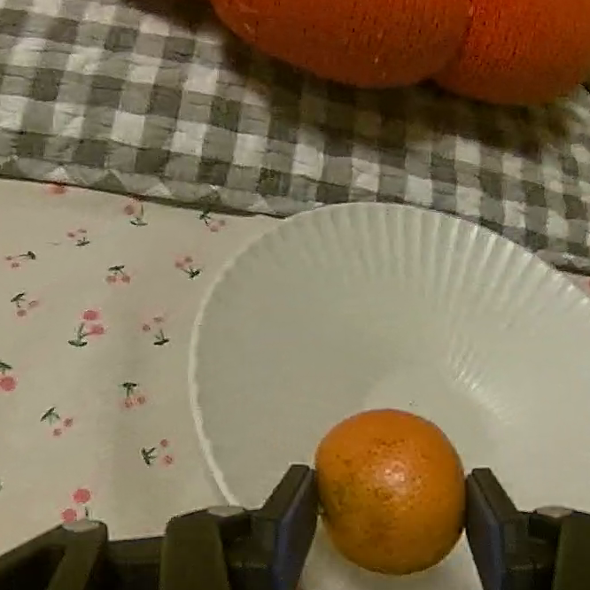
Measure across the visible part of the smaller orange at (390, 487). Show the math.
True size ≈ 3.9 cm
Opposite edges: (382, 410), (401, 574)
Size in pixels = √((401 - 382)² + (574 - 410)²) = 165 px
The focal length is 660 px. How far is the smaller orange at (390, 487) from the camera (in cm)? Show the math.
Depth = focal length × true size / size in pixels = 660 × 3.9 / 165 = 15.6 cm
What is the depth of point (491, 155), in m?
0.379
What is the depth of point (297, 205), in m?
0.324
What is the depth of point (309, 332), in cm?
26.9
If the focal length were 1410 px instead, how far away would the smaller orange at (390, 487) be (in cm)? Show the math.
Depth = focal length × true size / size in pixels = 1410 × 3.9 / 165 = 33.3 cm
